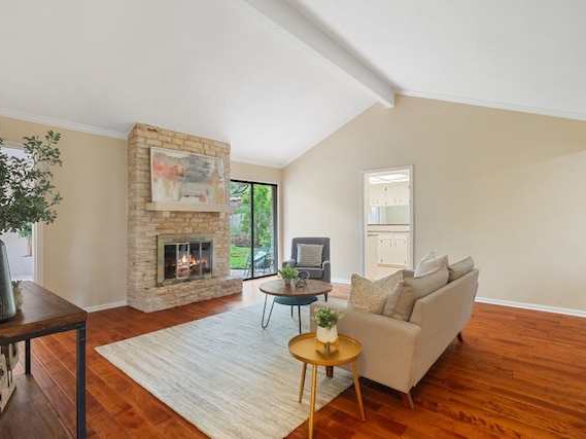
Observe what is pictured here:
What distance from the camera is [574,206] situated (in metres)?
4.42

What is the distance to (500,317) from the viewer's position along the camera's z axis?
4.33 meters

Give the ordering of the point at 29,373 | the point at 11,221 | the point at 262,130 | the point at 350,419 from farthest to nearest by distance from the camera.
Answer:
1. the point at 262,130
2. the point at 29,373
3. the point at 350,419
4. the point at 11,221

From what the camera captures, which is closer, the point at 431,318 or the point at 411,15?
the point at 431,318

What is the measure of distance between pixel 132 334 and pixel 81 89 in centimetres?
294

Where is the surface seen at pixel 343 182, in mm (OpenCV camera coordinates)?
(1011, -743, 6520)

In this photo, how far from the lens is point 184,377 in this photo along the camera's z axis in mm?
2670

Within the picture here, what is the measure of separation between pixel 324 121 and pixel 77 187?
4233 millimetres

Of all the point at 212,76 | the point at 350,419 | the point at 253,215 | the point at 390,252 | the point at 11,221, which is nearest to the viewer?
the point at 11,221

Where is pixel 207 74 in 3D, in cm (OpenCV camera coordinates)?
(-110, -187, 417)

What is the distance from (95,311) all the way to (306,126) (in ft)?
15.2

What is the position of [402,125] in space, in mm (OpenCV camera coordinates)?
(1927, -1655, 5756)

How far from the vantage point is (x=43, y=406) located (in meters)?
2.08

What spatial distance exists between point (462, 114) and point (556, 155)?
1389 millimetres

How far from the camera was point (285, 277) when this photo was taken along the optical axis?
396cm

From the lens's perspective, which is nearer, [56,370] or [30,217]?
[30,217]

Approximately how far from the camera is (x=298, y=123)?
599 cm

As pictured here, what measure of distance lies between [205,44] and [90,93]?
60.9 inches

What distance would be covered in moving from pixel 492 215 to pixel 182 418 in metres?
4.89

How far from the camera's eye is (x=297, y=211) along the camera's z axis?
7236 mm

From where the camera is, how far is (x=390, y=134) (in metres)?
5.90

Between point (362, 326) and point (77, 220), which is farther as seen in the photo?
point (77, 220)

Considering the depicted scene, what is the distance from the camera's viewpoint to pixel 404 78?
4984 millimetres
